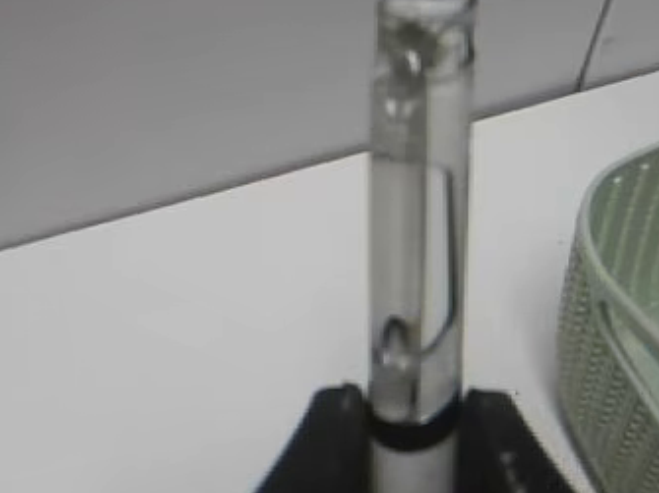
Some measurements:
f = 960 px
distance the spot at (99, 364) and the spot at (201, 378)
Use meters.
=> Roughly 0.03 m
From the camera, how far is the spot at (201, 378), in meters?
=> Roughly 0.33 m
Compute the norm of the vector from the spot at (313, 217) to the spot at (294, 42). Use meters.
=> Roughly 0.07 m
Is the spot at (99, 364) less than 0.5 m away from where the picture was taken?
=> Yes
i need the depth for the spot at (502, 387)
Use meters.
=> Roughly 0.34 m
